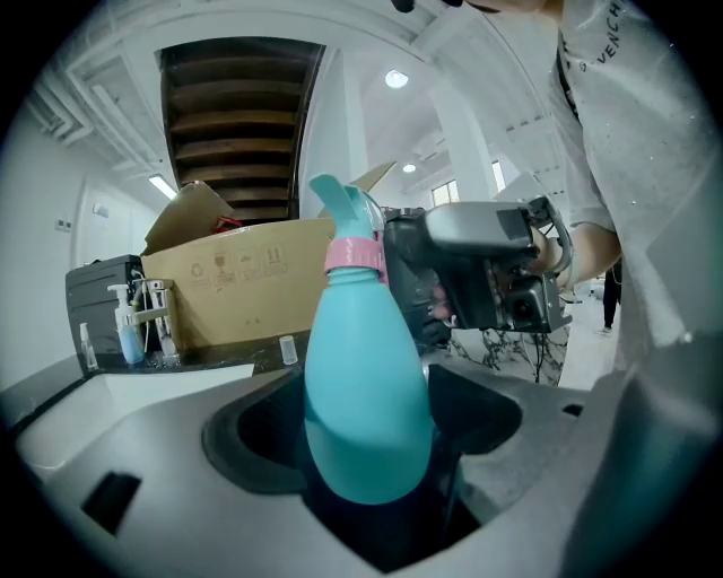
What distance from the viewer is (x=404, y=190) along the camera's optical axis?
3233 millimetres

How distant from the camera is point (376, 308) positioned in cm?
7.0

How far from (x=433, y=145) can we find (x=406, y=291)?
284.8 centimetres

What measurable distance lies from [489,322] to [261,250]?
16.33 inches

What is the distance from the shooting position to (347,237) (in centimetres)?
7.5

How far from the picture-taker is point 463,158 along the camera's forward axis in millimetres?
953

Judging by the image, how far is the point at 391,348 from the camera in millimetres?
67

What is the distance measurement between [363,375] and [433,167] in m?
3.633

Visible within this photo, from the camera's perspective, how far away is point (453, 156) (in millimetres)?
1011

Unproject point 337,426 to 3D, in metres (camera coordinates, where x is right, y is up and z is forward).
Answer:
(-0.012, -0.060, 0.060)

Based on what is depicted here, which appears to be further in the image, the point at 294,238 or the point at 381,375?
the point at 294,238

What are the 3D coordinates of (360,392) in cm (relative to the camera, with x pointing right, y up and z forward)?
(-0.1, -4.2, 6.1)

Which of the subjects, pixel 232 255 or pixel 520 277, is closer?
pixel 520 277

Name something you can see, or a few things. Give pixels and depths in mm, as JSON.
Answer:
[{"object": "teal spray bottle", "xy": [367, 396], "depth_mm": 61}]

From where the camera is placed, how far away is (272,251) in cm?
35.0

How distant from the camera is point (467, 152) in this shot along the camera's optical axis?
0.915 meters

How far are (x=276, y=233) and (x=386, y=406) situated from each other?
0.390 m

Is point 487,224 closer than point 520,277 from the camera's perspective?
Yes
